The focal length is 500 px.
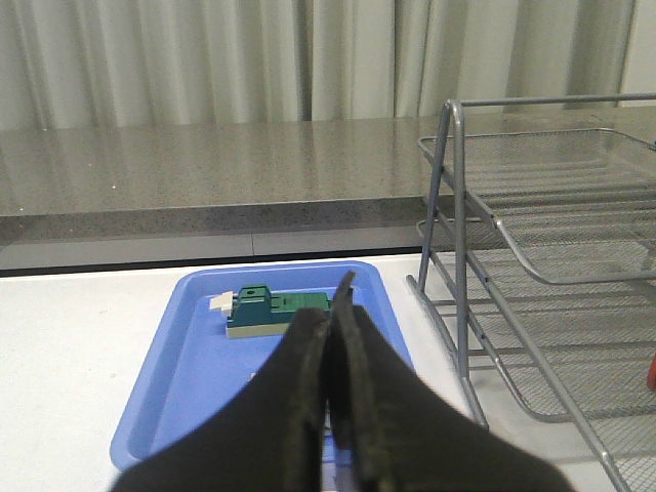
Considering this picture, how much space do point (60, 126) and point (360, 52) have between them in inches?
29.37

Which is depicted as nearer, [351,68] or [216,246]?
[216,246]

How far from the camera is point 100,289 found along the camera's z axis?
699 mm

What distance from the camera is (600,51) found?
125.8 centimetres

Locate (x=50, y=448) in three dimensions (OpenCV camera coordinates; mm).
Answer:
(-244, 198, 444)

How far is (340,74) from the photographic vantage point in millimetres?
1250

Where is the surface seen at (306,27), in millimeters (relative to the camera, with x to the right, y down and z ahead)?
(-52, -466, 1199)

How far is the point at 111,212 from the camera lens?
71.9cm

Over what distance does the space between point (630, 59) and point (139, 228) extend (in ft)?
4.005

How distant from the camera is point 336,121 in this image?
1263 mm

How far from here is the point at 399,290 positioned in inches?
26.72

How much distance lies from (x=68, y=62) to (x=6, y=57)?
0.440 feet

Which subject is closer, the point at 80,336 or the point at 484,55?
the point at 80,336

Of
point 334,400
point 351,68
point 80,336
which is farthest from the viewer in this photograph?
point 351,68

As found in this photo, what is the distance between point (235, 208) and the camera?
731 mm

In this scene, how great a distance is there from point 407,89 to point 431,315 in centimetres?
77.2

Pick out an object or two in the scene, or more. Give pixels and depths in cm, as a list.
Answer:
- tray (194, 359): 54.3 cm
- rack (511, 205): 54.9 cm

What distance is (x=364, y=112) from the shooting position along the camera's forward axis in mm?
1264
